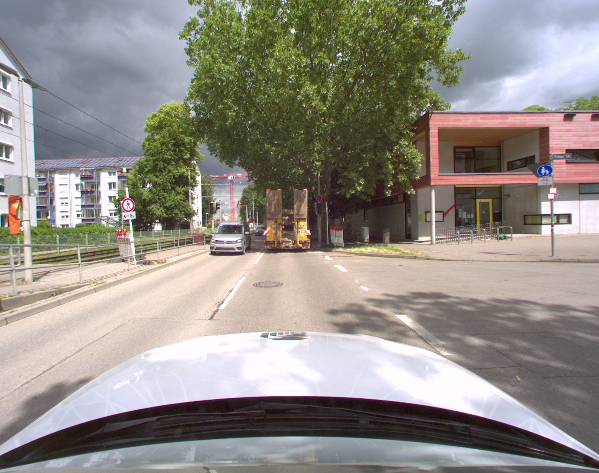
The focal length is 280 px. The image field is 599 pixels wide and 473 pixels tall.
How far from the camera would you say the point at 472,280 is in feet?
24.7

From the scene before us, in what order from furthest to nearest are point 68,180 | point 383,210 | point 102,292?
1. point 68,180
2. point 383,210
3. point 102,292

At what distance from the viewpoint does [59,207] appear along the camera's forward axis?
54502 millimetres

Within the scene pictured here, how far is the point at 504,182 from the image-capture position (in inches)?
718

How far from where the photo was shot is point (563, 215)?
19.5 metres

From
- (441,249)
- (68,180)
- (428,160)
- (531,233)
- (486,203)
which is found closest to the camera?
(441,249)

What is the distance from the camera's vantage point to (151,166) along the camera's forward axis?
36174 millimetres

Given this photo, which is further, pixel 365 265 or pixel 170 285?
pixel 365 265

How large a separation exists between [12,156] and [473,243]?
112 feet

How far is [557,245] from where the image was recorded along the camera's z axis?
45.2 ft

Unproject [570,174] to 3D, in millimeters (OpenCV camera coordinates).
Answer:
(16647, -3830, 18646)

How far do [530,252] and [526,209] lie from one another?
416 inches

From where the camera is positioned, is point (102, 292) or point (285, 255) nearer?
point (102, 292)

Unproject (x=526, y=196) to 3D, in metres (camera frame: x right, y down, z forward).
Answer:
(15.22, -2.71, 20.20)

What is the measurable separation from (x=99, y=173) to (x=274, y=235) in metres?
57.0

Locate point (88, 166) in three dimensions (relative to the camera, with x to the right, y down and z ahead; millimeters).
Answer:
(-41804, -13633, 52510)

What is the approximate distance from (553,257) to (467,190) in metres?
15.3

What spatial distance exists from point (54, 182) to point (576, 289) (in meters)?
74.8

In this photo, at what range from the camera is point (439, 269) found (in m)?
9.25

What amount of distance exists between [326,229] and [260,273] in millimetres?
13044

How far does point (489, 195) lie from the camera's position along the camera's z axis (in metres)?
23.4

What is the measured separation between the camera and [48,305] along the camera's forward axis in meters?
4.89

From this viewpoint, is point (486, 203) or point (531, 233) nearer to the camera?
point (531, 233)
